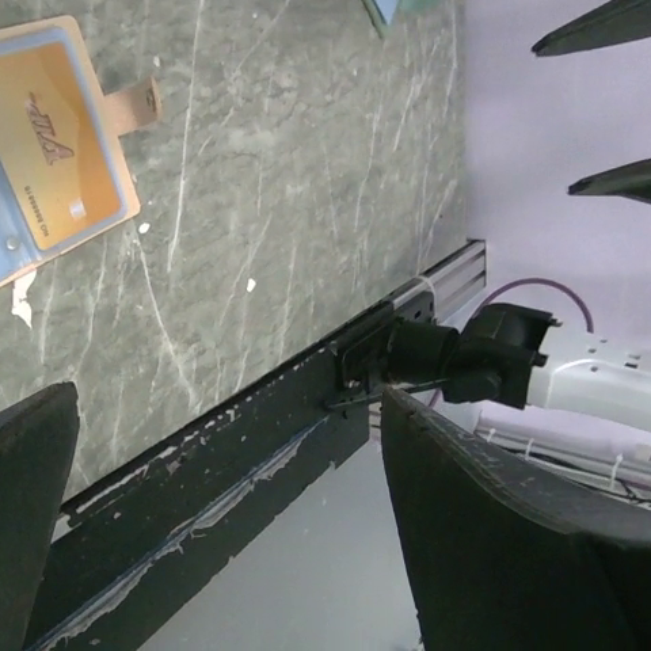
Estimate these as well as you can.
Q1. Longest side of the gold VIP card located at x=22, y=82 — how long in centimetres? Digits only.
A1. 8.6

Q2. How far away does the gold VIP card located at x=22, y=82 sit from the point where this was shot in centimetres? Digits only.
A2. 26.6

